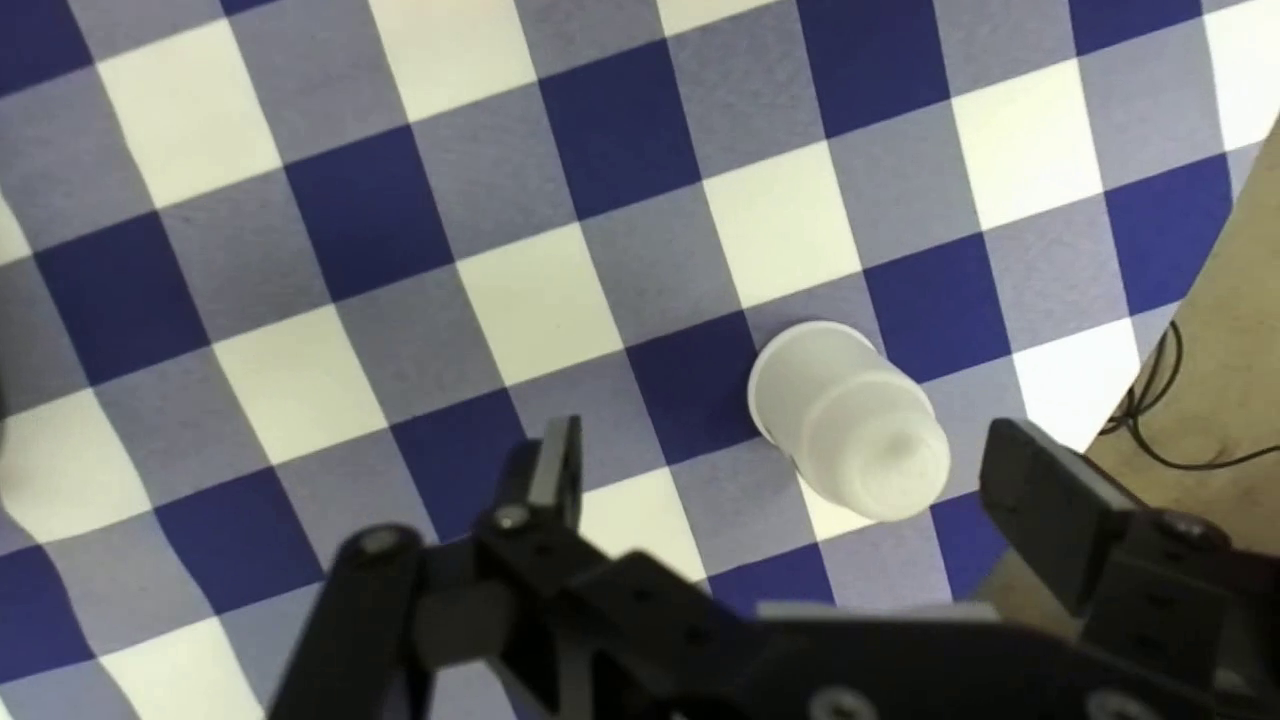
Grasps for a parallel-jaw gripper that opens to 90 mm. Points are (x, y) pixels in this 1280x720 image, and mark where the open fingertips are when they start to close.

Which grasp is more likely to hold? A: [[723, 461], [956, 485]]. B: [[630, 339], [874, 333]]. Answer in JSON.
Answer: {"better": "A", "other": "slips"}

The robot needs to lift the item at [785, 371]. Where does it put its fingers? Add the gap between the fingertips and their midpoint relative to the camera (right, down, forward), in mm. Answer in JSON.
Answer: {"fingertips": [[760, 333], [937, 512]], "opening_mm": 77, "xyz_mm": [60, 18, 209]}

